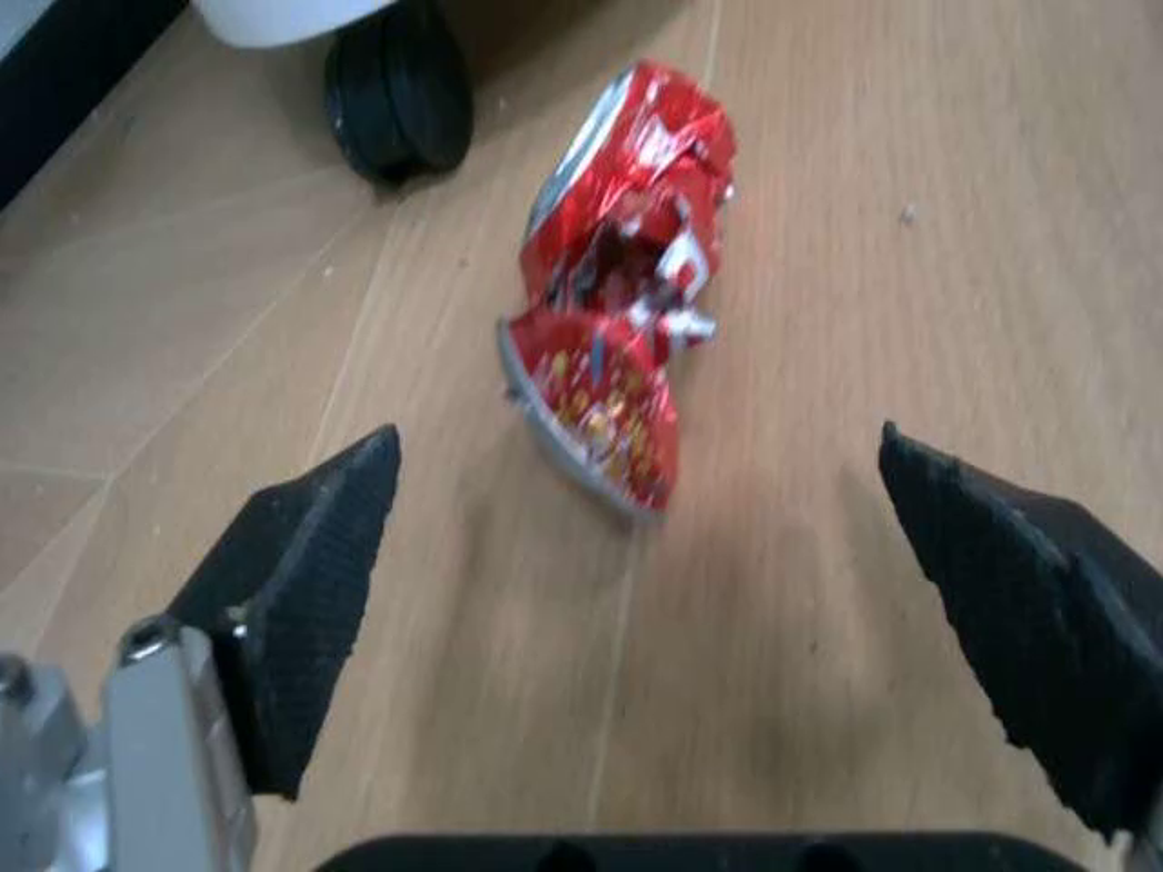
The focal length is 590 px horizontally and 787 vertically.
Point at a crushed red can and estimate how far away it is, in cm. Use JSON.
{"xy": [620, 253], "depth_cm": 16.9}
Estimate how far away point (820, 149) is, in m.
0.20
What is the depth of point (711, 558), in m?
0.16
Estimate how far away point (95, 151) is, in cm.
52.9
